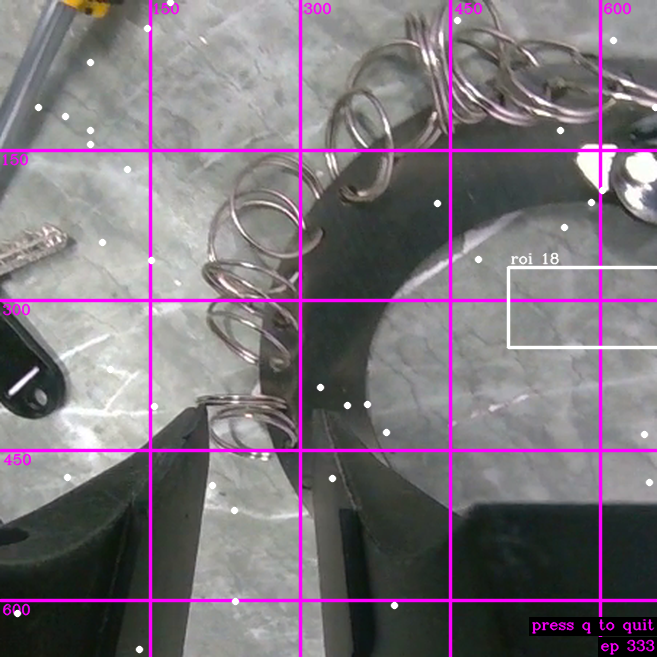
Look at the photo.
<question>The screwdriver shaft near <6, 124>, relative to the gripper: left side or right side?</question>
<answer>left</answer>
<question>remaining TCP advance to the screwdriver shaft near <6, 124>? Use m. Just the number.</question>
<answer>0.054</answer>
